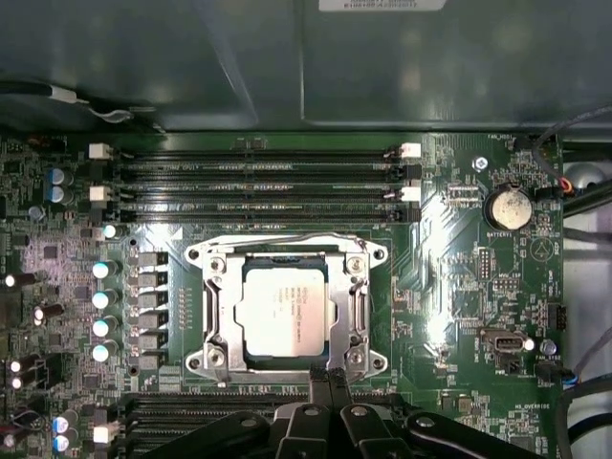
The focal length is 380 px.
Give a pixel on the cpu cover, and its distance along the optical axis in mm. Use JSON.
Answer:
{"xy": [218, 306], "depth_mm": 189}

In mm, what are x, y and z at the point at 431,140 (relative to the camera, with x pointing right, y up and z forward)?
(64, 48, 194)

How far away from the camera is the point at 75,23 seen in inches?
4.07

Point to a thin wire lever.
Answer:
(288, 238)

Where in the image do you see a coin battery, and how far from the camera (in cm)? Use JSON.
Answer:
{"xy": [507, 207], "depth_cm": 18.8}

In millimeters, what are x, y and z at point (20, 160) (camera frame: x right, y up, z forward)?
(-148, 38, 194)

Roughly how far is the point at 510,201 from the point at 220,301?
15.3 centimetres

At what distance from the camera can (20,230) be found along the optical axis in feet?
0.635

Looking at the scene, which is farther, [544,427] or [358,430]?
[544,427]

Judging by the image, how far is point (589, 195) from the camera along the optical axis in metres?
0.202

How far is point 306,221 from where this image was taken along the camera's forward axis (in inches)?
7.55

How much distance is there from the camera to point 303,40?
0.108 m

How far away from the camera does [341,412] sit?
0.364 ft

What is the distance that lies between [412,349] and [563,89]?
0.133 meters

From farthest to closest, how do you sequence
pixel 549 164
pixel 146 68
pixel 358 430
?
1. pixel 549 164
2. pixel 146 68
3. pixel 358 430

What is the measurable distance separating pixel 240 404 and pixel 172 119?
14.6cm

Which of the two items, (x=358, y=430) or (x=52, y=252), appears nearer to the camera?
(x=358, y=430)

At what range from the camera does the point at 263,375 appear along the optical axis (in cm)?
19.2

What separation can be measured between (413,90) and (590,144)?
0.133 metres

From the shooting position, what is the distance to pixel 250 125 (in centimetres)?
18.9
